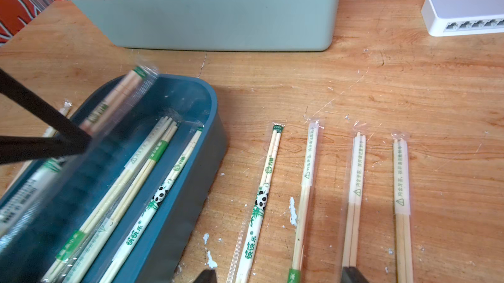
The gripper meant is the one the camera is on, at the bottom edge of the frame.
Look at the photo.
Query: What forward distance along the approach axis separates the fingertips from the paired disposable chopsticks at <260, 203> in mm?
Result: 114
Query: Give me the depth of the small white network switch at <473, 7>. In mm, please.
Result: 285
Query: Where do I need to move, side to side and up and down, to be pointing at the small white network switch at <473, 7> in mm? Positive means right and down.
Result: 260, -131
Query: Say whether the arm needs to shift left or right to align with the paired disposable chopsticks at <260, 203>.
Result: left
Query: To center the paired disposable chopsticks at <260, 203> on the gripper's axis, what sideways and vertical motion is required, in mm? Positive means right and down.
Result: -20, 48
